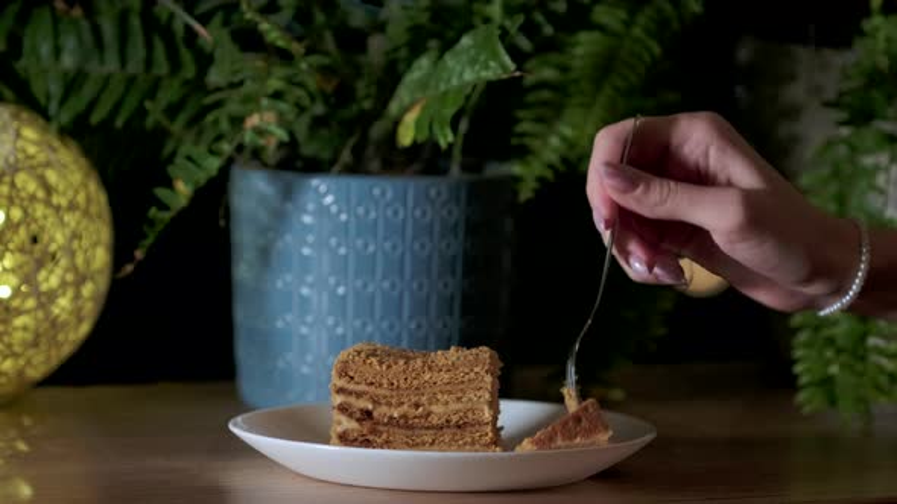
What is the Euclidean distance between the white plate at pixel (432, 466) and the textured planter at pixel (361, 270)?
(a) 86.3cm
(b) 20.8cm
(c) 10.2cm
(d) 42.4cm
b
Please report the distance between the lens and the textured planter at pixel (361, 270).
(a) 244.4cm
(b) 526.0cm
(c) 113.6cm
c
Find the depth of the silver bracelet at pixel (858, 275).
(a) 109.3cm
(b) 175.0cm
a
